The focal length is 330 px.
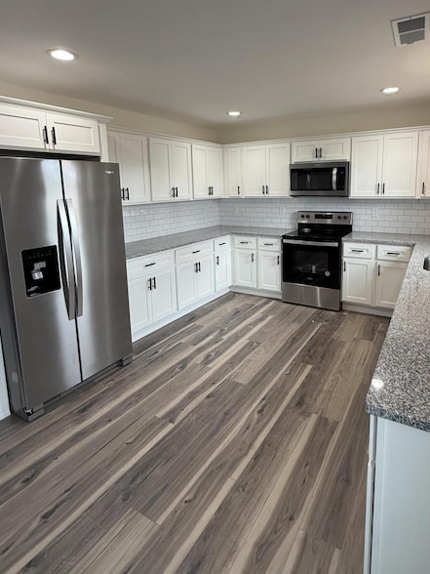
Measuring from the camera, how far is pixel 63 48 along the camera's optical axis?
206 cm

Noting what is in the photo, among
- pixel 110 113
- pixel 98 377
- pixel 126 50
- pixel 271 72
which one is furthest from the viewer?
pixel 110 113

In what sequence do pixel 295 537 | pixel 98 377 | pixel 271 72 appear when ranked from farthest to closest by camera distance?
pixel 98 377
pixel 271 72
pixel 295 537

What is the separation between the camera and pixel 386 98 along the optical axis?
327 cm

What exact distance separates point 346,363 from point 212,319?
1.67 metres

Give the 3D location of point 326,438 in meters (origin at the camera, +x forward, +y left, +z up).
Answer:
(2.23, -0.72, -0.94)

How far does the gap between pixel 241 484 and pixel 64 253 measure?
1938mm

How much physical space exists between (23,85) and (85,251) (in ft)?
5.41

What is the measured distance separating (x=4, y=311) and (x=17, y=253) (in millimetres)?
447

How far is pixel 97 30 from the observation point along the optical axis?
5.90ft

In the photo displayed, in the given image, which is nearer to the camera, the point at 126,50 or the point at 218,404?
the point at 126,50

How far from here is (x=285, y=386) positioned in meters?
2.77

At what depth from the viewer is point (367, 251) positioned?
3803 millimetres

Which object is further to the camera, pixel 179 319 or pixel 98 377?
pixel 179 319

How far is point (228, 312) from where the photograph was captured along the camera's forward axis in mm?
4311

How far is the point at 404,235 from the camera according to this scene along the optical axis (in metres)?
3.94

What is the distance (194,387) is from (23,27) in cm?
268

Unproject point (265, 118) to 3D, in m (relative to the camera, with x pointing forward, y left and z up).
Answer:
(4.30, -0.73, 2.40)

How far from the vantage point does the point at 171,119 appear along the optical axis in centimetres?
434

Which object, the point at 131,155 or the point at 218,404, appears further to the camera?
the point at 131,155

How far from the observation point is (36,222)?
2395 millimetres

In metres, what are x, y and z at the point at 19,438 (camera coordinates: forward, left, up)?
(2.50, 1.28, -0.97)

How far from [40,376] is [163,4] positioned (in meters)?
2.55
